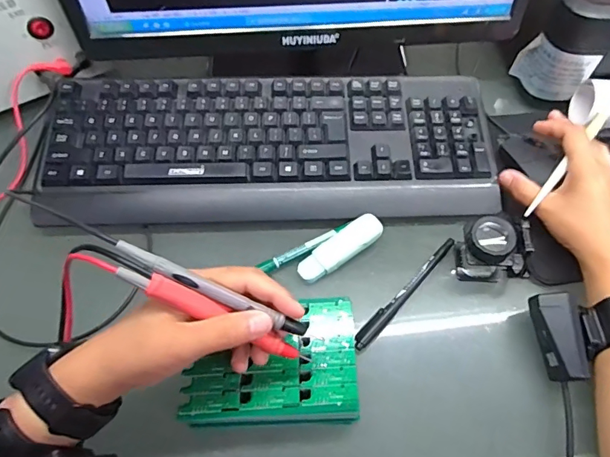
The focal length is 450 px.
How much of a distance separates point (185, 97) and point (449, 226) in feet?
0.969

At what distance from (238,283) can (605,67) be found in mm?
473

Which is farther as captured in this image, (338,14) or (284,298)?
(338,14)

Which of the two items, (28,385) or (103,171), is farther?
(103,171)

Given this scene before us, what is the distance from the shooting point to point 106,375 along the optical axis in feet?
0.929

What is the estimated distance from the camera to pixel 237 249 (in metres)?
0.446

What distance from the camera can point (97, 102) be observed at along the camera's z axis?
0.477 metres

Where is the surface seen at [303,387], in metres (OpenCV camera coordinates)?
(-0.001, 0.118, 0.331)

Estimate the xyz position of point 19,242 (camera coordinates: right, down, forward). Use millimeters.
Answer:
(-271, 14, 454)

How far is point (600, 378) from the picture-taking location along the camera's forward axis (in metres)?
0.335

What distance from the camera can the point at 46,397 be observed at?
0.285m

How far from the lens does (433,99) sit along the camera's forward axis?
1.543 ft

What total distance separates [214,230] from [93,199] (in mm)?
113

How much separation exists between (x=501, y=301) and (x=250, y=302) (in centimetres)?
24.1

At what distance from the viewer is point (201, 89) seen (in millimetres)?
478

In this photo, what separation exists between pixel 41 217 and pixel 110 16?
198 mm

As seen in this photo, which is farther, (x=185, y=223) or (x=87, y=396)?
(x=185, y=223)

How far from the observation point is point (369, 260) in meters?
0.427

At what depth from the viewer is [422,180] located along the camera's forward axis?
0.435 m

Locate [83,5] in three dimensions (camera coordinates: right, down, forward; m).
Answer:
(-0.199, -0.201, 0.436)

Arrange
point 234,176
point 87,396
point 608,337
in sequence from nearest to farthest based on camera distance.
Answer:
point 87,396 < point 608,337 < point 234,176

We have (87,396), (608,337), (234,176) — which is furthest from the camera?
(234,176)

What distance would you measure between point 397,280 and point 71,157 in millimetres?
325
